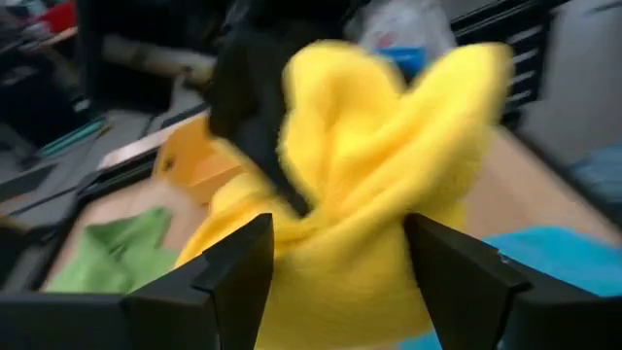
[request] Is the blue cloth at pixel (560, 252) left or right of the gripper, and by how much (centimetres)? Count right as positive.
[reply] 19.1
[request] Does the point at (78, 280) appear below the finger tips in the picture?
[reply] Yes
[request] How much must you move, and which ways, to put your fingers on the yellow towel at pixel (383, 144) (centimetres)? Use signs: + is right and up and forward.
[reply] (1.4, 3.0, 0.8)
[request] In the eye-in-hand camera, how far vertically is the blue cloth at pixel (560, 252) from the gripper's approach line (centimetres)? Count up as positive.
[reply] -8.8
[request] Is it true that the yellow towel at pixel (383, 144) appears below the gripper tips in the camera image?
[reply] No
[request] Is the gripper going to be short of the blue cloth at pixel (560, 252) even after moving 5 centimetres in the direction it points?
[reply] Yes
